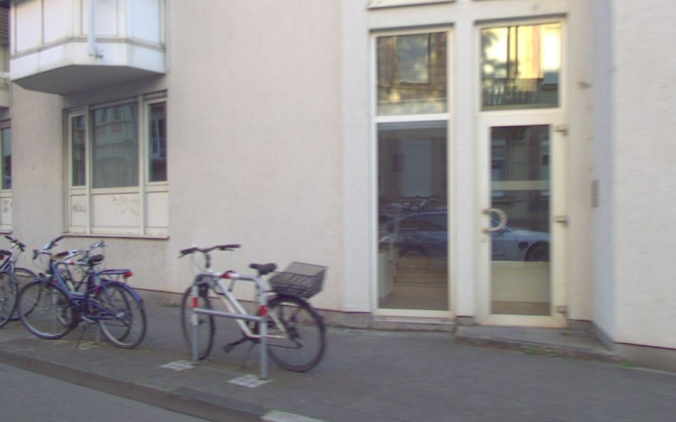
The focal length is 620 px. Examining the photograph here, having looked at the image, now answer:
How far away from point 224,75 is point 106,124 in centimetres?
287

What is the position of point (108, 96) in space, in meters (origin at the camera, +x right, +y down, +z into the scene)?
(-3.66, -1.77, 9.65)

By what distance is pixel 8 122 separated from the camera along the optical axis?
37.9ft

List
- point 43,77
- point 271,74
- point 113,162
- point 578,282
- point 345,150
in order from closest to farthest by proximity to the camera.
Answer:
point 578,282 < point 345,150 < point 271,74 < point 43,77 < point 113,162

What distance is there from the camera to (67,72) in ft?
28.4

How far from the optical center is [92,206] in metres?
10.1

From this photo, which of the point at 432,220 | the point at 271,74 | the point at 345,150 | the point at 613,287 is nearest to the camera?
the point at 613,287

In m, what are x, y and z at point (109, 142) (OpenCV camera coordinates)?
(-3.71, -1.08, 9.86)

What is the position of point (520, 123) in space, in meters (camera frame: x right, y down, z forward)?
(1.95, -0.92, 6.74)

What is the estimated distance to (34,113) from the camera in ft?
35.8

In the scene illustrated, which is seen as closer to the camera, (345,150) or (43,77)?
(345,150)

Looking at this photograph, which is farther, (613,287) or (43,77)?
(43,77)

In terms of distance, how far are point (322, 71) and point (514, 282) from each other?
3571 millimetres

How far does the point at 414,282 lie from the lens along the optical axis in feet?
30.9

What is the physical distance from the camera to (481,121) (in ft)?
22.4

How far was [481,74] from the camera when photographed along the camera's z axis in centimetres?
684

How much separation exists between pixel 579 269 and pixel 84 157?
9061mm

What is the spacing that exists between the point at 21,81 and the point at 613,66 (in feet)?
26.5

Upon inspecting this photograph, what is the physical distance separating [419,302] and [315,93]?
3.53 metres

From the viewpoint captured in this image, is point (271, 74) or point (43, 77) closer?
point (271, 74)

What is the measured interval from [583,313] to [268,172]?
154 inches

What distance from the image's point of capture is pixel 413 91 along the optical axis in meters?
8.65

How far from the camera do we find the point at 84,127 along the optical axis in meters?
9.98
